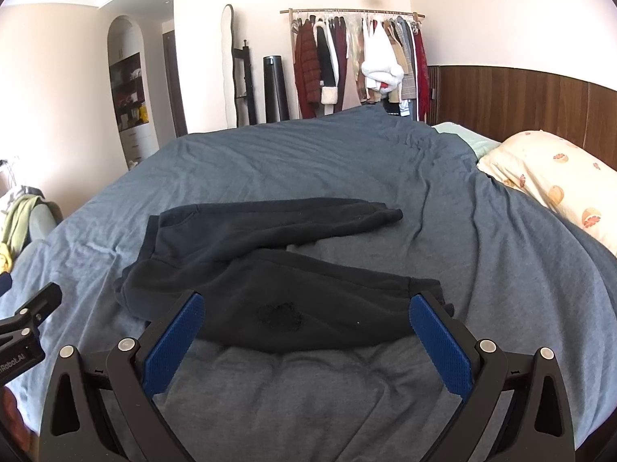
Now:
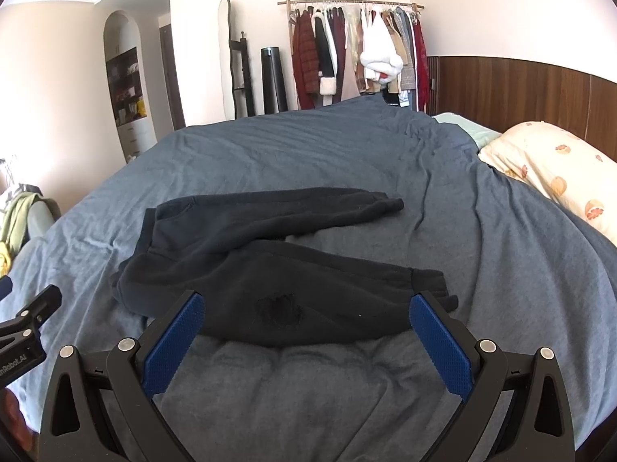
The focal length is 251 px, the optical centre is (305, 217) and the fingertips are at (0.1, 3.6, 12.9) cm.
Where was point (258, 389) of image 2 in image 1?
[259, 392]
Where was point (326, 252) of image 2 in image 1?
[326, 261]
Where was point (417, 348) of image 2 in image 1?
[414, 354]
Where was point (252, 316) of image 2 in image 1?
[254, 322]
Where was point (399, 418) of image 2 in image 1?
[396, 422]
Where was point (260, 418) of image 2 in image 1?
[260, 420]
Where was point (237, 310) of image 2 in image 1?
[239, 316]
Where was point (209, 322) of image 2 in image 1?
[211, 327]
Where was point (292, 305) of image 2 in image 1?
[293, 313]
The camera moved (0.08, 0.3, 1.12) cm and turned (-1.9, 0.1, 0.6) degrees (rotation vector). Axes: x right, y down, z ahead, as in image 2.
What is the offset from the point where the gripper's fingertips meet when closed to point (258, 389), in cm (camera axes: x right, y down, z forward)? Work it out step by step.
Same point in image 1: (259, 392)
Lens distortion: too large to triangulate
Depth: about 20.9 cm
Right of the camera: about -4.8 cm
Down from the camera: about 17.6 cm
Offset = (right, down, depth) - fingertips = (-4.8, 17.6, 20.9) - (0.1, 3.6, 12.9) = (-4.9, 14.0, 8.0) cm
Is that point where the fingertips would close? no
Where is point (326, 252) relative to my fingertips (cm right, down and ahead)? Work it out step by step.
Same point in image 1: (326, 261)
Lens distortion: small
With the camera's turn undone = (326, 261) rotated by (1.9, -0.1, -0.6) degrees = (326, 252)
Parallax in x = 326 - 326 = 0 px, too small to triangulate
Depth: about 36.7 cm
Right of the camera = (x - centre x) * depth / focal length = (326 - 305) * 36.7 / 251 = 3.1 cm
Down from the camera = (y - centre y) * depth / focal length = (252 - 217) * 36.7 / 251 = 5.1 cm
Offset = (right, down, depth) - fingertips = (3.1, 5.1, 36.7) - (0.1, 3.6, 12.9) = (3.0, 1.5, 23.8) cm
Is that point where the fingertips would close? no
